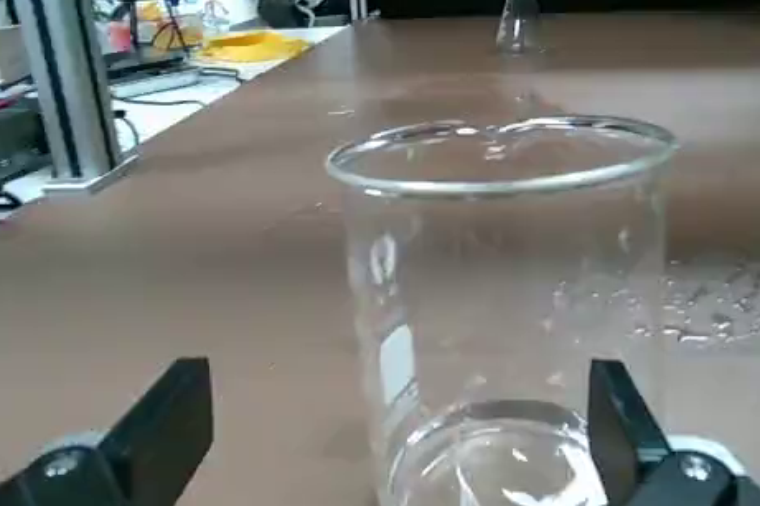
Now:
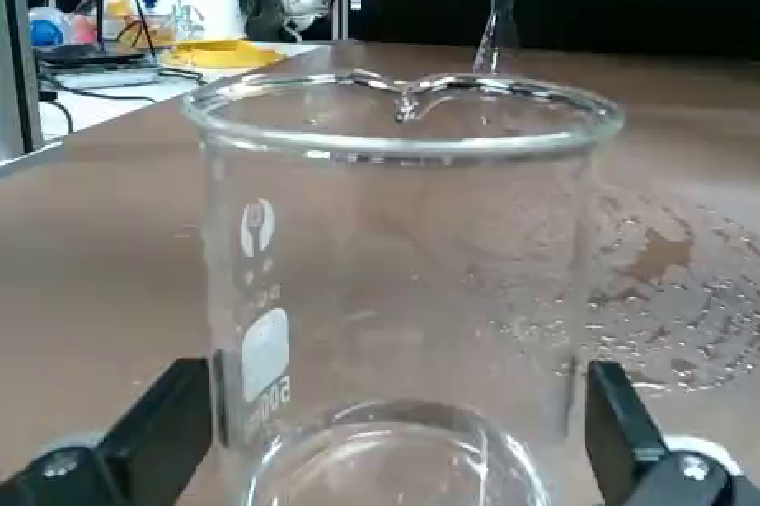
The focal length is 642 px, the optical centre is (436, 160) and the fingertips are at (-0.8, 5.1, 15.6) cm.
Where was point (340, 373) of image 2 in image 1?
[459, 378]
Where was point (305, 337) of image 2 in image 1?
[429, 348]
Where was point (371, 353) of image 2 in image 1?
[484, 360]
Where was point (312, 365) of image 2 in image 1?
[436, 372]
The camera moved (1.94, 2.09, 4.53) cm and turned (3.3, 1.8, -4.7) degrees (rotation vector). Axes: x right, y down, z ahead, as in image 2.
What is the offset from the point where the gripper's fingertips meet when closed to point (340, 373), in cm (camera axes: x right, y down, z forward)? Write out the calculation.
Same point in image 1: (459, 378)
Lens distortion: small
Without the rotation = (459, 378) rotated by (-3.3, -1.8, 4.7) degrees = (419, 420)
Shift in x = 419 - 340 = 79 px
Pixels from centre = 419 - 436 = -17 px
Depth = (focal length * move right - pixels from centre * move ahead) / shift = (642 * 1.94 - (-17) * 4.53) / 79 = (1245.48 - (-77.01)) / 79 = 1322.49 / 79 = 16.7 cm
Right of the camera = (x - centre x) * depth / focal length = (340 - 436) * 16.7 / 642 = -2.5 cm
Down from the camera = (y - centre y) * depth / focal length = (373 - 160) * 16.7 / 642 = 5.5 cm
Offset = (right, down, depth) - fingertips = (-2.5, 5.5, 16.7) - (-0.8, 5.1, 15.6) = (-1.7, 0.4, 1.1) cm
Between the fingers? maybe
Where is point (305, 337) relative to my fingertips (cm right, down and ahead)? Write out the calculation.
Same point in image 1: (429, 348)
Lens distortion: small
Without the rotation = (429, 348) rotated by (-3.3, -1.8, 4.7) degrees = (391, 387)
Shift in x = 391 - 305 = 86 px
Pixels from centre = 391 - 436 = -45 px
Depth = (focal length * move right - pixels from centre * move ahead) / shift = (642 * 1.94 - (-45) * 4.53) / 86 = (1245.48 - (-203.85)) / 86 = 1449.33 / 86 = 16.9 cm
Right of the camera = (x - centre x) * depth / focal length = (305 - 436) * 16.9 / 642 = -3.4 cm
Down from the camera = (y - centre y) * depth / focal length = (337 - 160) * 16.9 / 642 = 4.7 cm
Offset = (right, down, depth) - fingertips = (-3.4, 4.7, 16.9) - (-0.8, 5.1, 15.6) = (-2.6, -0.4, 1.3) cm
Between the fingers? maybe
